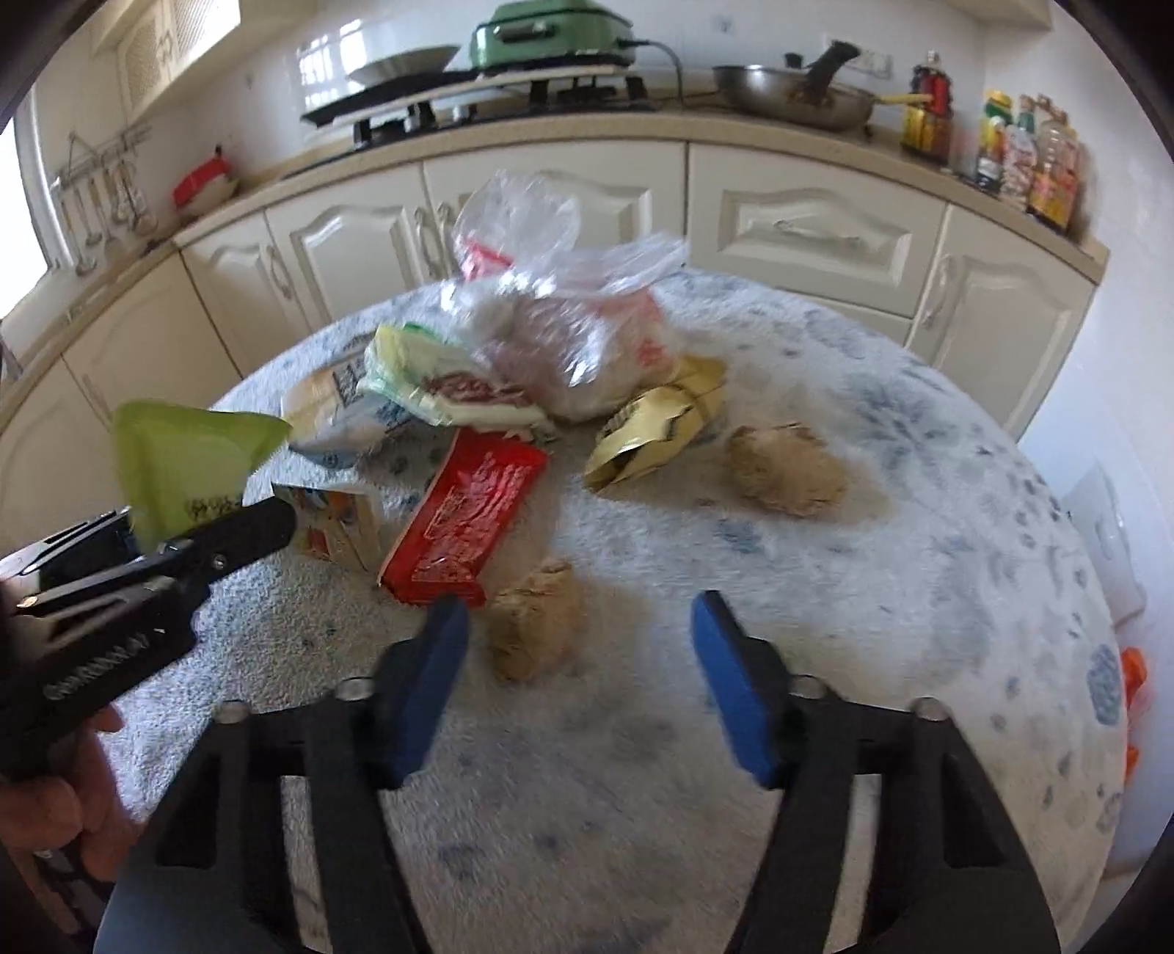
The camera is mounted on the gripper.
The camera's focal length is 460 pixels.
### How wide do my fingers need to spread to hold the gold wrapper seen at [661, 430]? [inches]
Around 0.9in, I'd say.

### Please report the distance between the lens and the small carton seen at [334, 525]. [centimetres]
Somewhere near 14.4cm.

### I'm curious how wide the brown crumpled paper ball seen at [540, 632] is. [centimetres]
3.4cm

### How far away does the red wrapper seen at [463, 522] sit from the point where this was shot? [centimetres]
It's roughly 14.9cm from the lens.

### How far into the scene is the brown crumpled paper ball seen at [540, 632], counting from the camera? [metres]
0.123m from the camera.

